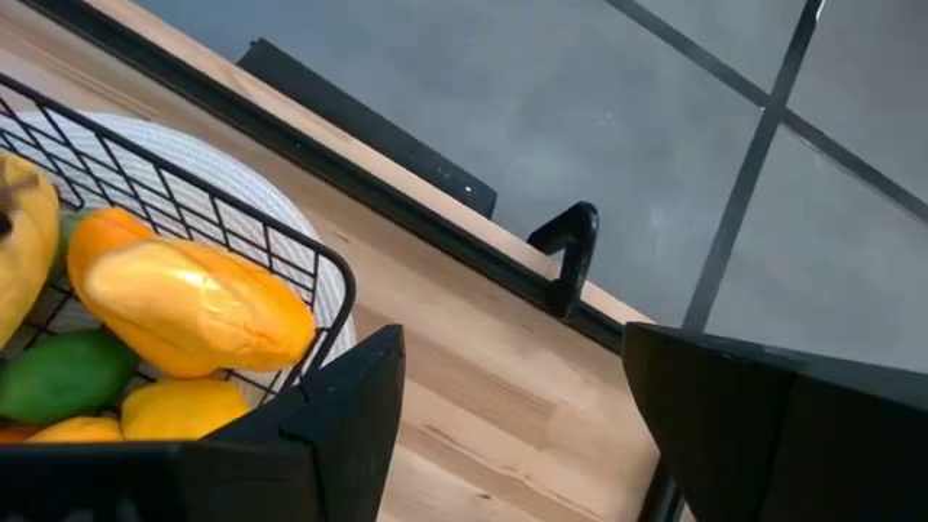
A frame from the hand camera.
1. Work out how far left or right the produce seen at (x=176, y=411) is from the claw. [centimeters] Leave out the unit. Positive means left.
18.5
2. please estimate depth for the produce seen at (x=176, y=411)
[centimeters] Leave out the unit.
27.3
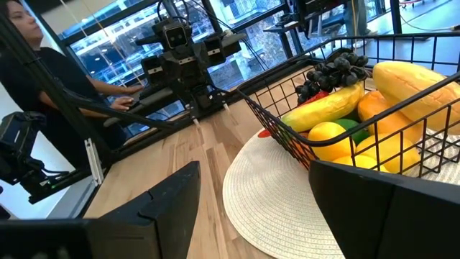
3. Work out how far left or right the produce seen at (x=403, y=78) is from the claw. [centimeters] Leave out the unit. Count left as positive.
-18.2
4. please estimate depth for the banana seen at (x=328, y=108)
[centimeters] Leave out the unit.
35.7
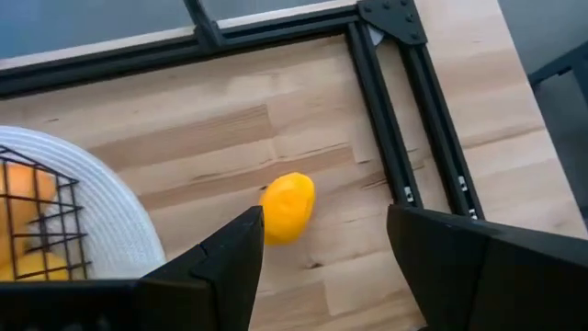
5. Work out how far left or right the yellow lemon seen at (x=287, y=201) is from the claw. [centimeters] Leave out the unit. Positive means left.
2.2
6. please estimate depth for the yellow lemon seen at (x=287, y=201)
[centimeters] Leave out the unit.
25.1
